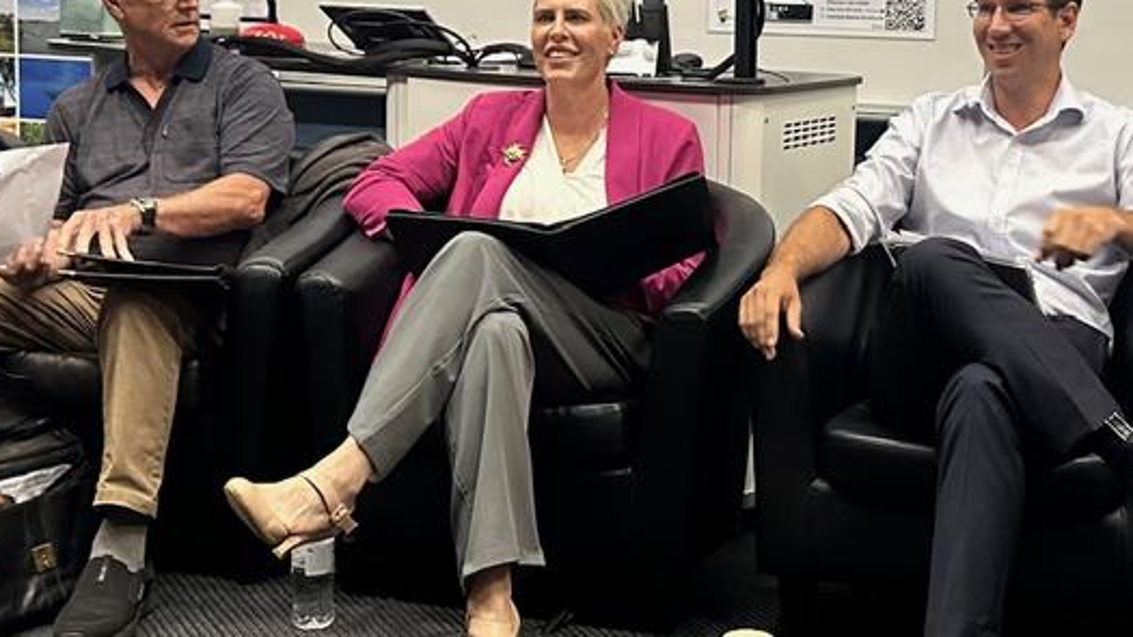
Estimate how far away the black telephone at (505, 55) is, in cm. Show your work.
Edge pixels: (475, 53), (533, 56)
Physical size parallel to the image plane ≈ 12.8 cm
Size in pixels = √((533 - 475)² + (56 - 53)²) = 58 px
Focal length ≈ 1890 px
Depth = focal length · physical size / size in pixels = 1890 · 12.8 / 58 = 417.1 cm
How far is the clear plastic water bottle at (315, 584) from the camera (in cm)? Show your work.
Edge pixels: (312, 541), (314, 630)
Physical size parallel to the image plane ≈ 15.7 cm
Size in pixels = √((314 - 312)² + (630 - 541)²) = 89 px
Depth = focal length · physical size / size in pixels = 1890 · 15.7 / 89 = 333.4 cm
